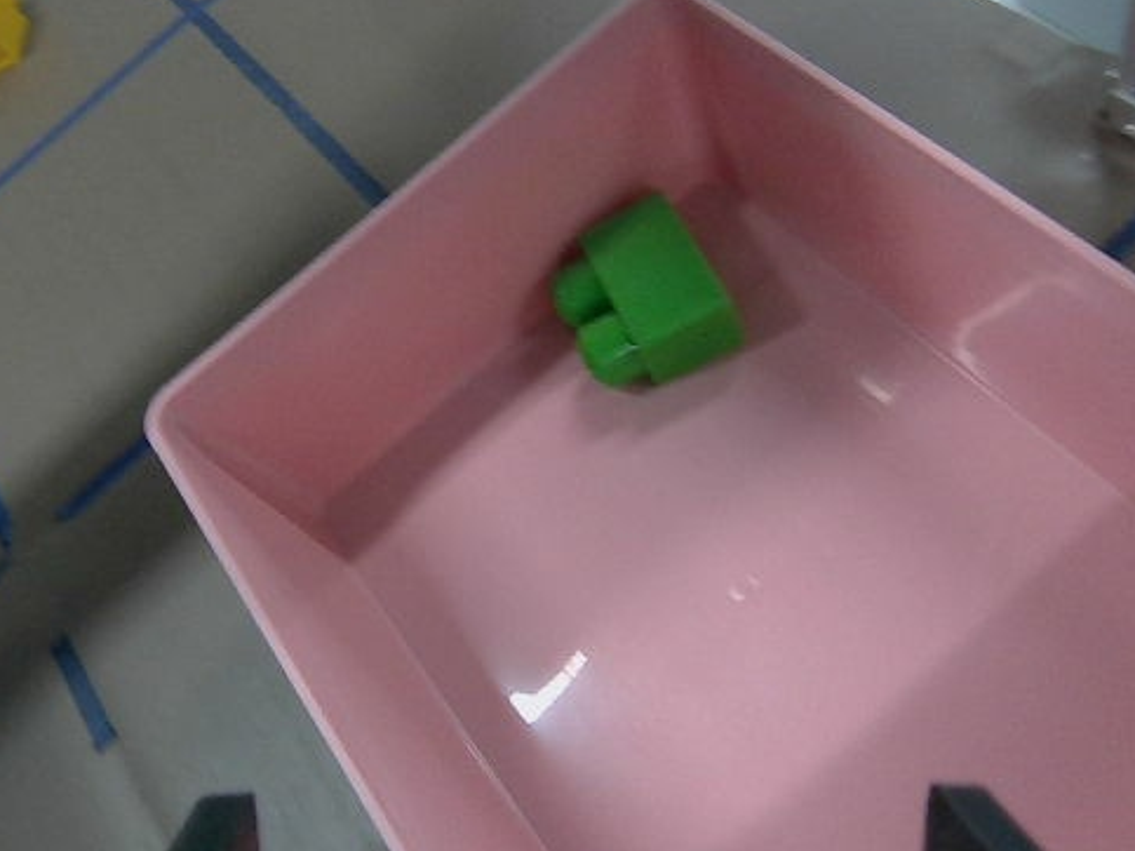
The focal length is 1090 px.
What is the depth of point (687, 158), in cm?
45.3
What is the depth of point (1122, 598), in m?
0.340
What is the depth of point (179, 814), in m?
0.430
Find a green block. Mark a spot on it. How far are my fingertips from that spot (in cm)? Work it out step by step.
Where the fingertips would meet: pixel (585, 814), depth ≈ 16.0 cm
Green block: pixel (649, 309), depth ≈ 40.9 cm
Ahead = object depth - fingertip depth = 40.9 - 16.0 = 24.9 cm
Right of the fingertips ≈ 4.2 cm
Down from the fingertips ≈ -9.9 cm
Distance = √(ahead² + right² + down²) = √(24.9² + 4.2² + (-9.9)²) = 27.1 cm
